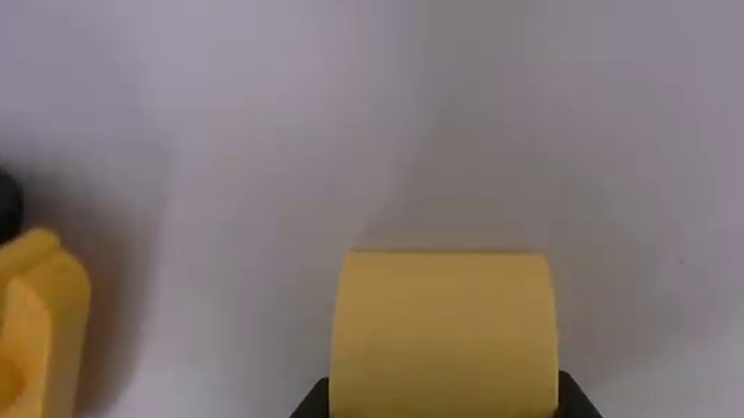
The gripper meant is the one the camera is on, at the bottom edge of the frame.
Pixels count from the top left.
Wrist camera view: which way, up or down, to aim the gripper at the yellow block seen at (x=447, y=330)?
[a] up [b] down
=> [a]
